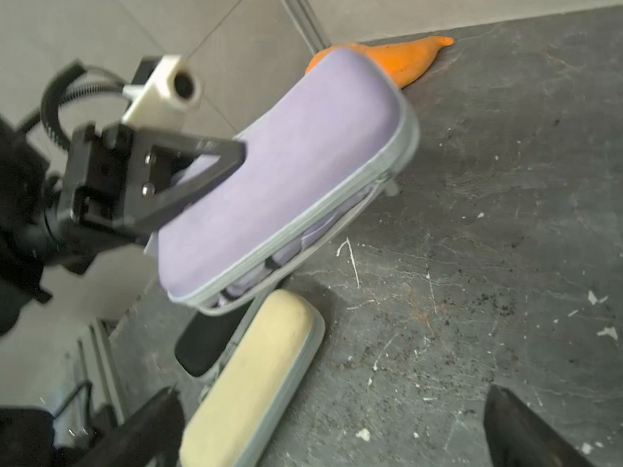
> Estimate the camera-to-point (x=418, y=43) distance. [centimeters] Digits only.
46.9
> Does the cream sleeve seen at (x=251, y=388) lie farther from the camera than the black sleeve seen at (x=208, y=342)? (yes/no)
no
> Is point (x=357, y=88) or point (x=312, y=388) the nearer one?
point (x=357, y=88)
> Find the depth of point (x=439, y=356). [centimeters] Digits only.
28.2
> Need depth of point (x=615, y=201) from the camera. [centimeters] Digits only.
25.4
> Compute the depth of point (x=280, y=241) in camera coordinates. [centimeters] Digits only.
18.7
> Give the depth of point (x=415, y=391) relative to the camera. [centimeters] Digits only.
28.1
